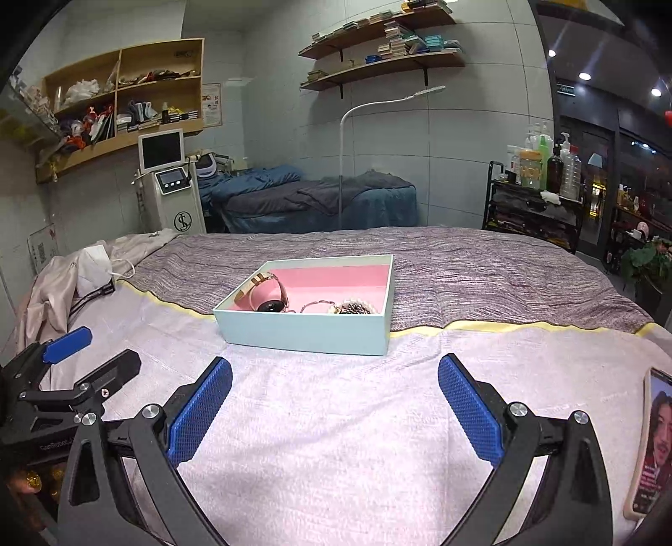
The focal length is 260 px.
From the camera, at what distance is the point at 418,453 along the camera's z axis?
141mm

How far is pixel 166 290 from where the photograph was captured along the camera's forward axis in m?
0.439

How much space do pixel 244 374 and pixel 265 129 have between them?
2755mm

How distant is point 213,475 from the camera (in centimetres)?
13.7

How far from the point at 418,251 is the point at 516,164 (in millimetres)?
595

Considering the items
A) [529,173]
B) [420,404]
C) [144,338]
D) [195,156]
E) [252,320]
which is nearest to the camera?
[420,404]

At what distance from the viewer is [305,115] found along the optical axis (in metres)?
1.859

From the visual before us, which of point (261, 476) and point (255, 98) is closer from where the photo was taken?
point (261, 476)

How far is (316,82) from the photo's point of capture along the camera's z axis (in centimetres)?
141.9

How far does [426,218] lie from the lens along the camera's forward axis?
150.7cm

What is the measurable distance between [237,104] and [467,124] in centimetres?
268.1

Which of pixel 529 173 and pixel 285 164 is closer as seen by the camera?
pixel 529 173

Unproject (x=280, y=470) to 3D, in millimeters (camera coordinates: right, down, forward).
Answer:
(-39, 130, 142)

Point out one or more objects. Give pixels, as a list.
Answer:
- phone (649,445)

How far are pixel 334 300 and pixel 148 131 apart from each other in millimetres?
1943

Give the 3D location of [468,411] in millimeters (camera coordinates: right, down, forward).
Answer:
(49, 47, 77)

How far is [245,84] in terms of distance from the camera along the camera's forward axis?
2246 mm

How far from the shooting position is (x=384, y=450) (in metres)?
0.149
